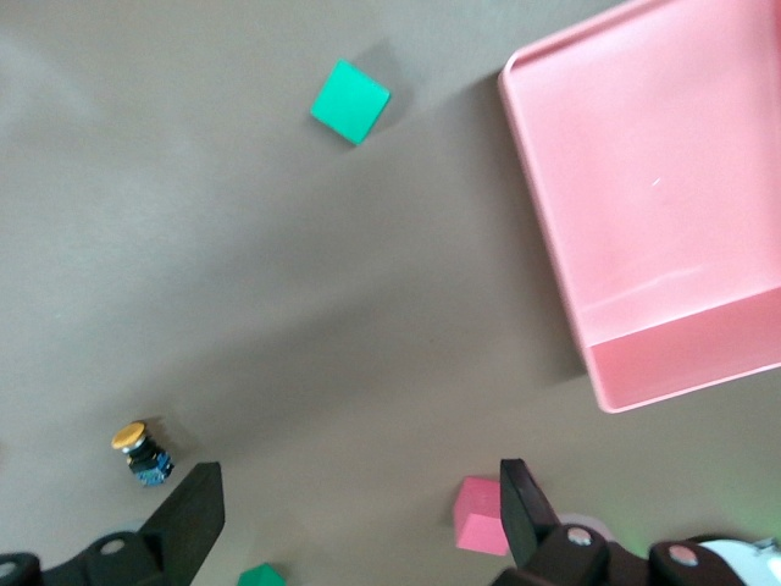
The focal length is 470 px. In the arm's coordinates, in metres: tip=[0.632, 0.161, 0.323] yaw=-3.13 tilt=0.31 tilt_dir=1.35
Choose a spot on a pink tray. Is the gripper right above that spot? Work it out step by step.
Pink tray: pixel (643, 110)
Going straight down, the gripper lands at: (402, 220)
Error right in the image ≈ 0.214 m
Error up in the image ≈ 0.101 m
Image right, in the arm's axes = (cos(yaw), sin(yaw)) = (cos(-3.13), sin(-3.13)) = (-1.000, -0.012)
Image up, in the arm's axes = (-sin(yaw), cos(yaw)) = (0.012, -1.000)
Move = error right × image right + error up × image up = 0.214 × (-1.000, -0.012) + 0.101 × (0.012, -1.000) = (-0.213, -0.104) m
New position = tip + move = (0.632, 0.161) + (-0.213, -0.104) = (0.419, 0.057) m
Length of the move = √((-0.213)² + (-0.104)²) = 0.237 m
Lined up (within 0.02 m)? 0.237 ≥ 0.02, so no
